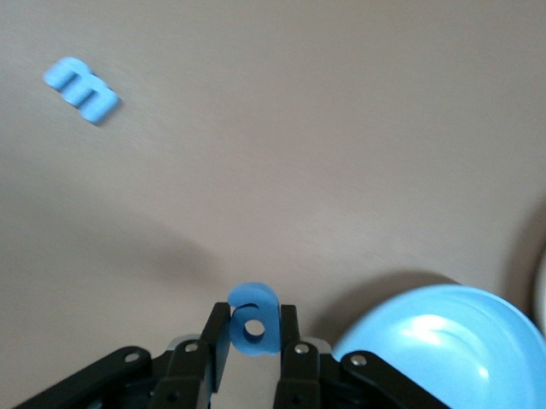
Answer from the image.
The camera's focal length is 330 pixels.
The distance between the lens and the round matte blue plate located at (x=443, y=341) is 25.4 centimeters.
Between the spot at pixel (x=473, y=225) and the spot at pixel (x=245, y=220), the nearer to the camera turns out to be the spot at pixel (x=245, y=220).
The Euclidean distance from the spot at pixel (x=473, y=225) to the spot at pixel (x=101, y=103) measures 28.2 centimeters.
